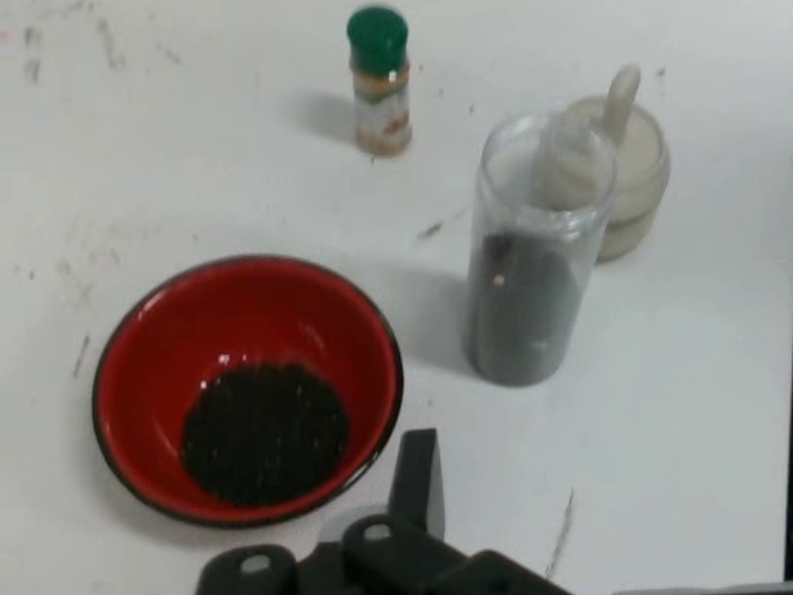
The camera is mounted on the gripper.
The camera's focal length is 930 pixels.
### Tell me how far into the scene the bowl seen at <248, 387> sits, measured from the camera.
53.4 cm

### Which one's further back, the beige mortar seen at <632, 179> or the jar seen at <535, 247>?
The beige mortar

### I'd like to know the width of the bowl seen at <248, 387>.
15.2 cm

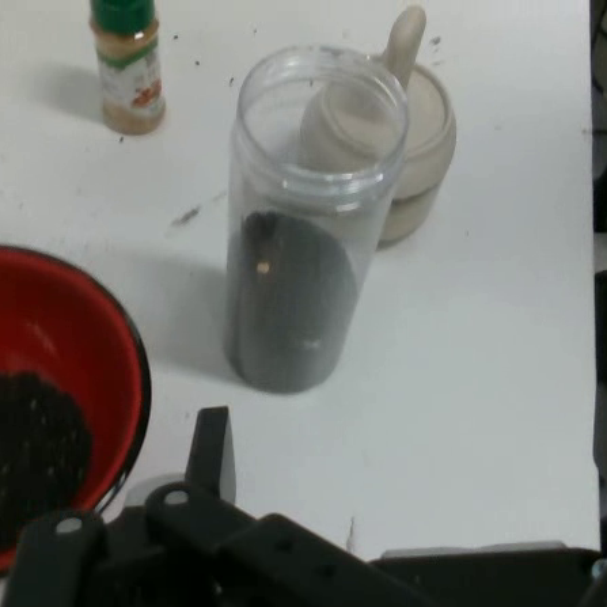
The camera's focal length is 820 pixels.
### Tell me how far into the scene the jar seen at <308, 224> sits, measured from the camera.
29.8 cm

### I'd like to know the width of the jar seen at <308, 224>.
6.2 cm

